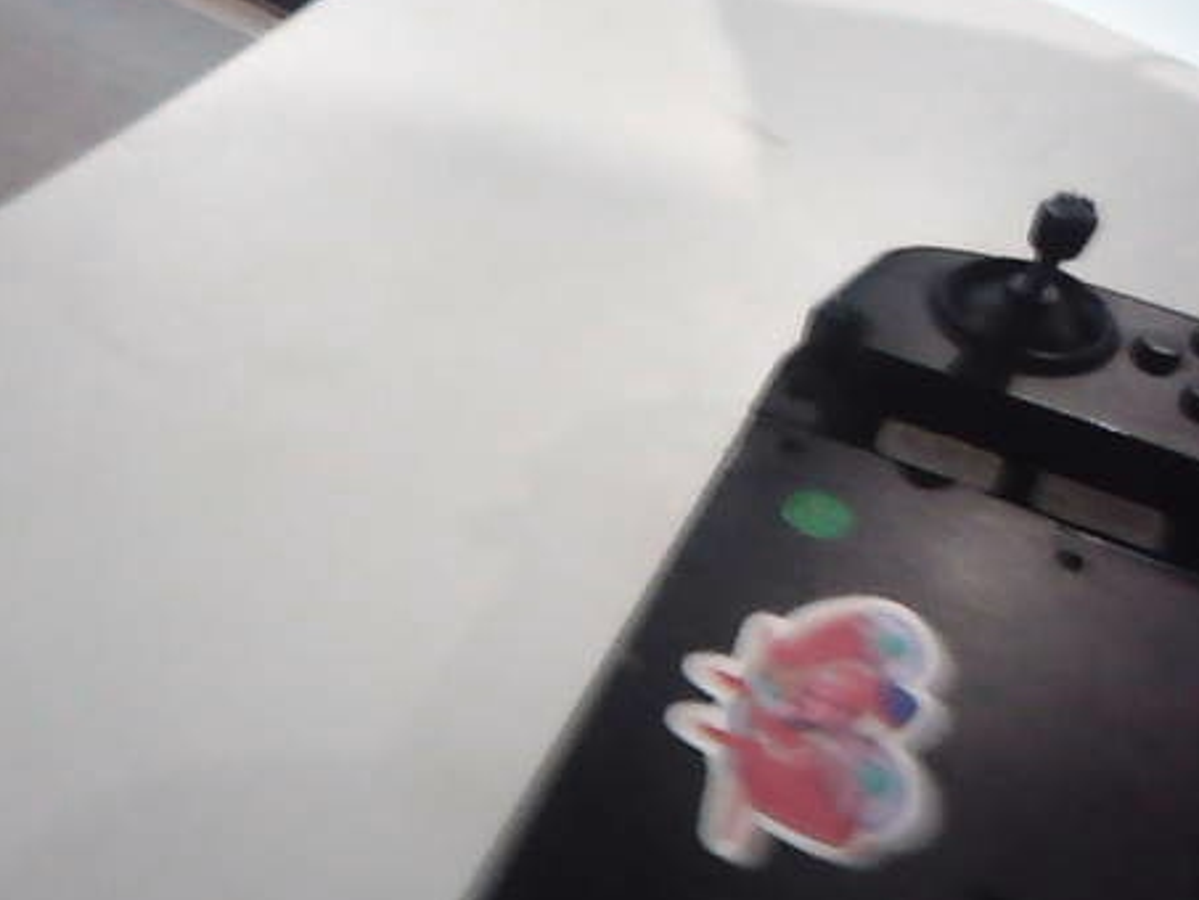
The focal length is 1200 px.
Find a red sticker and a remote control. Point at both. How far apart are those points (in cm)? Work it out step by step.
Red sticker: at (813, 726), depth: about 16.0 cm
Remote control: at (895, 851), depth: about 14.9 cm
Offset across the image: about 1.6 cm
Depth offset = 16.0 - 14.9 = 1.1 cm
Straight-line distance = sqrt(offset across the image^2 + depth offset^2) = sqrt(1.6^2 + 1.1^2) = 1.9 cm
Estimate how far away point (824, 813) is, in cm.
15.1
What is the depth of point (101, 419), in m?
0.206
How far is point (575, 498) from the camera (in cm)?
21.9
